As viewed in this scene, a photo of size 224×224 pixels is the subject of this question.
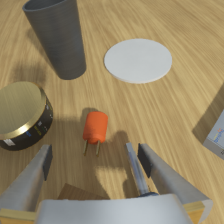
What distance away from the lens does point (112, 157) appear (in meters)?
0.193

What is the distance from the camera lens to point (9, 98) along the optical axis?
0.208 meters

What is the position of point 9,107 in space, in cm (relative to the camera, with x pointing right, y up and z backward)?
(-11.4, 0.3, -19.9)

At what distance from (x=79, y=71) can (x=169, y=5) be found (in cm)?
27.3

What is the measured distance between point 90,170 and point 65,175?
25 mm

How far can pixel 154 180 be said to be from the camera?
0.127 metres

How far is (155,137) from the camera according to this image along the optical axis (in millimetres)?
201

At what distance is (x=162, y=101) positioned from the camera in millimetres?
228

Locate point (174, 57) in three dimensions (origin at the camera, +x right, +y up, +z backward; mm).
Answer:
(93, 78, -273)

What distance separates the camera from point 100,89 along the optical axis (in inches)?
9.83

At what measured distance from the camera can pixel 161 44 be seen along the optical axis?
287 millimetres

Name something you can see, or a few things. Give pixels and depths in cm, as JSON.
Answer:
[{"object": "coaster", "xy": [138, 61], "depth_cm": 26.9}, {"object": "can", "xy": [18, 116], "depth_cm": 19.1}, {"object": "cup", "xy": [59, 31], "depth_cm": 19.8}, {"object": "plug", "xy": [94, 130], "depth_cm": 19.0}]

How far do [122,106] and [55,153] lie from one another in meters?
0.092

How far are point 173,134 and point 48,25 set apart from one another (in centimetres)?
17.5

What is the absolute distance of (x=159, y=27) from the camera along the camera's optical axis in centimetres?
32.5
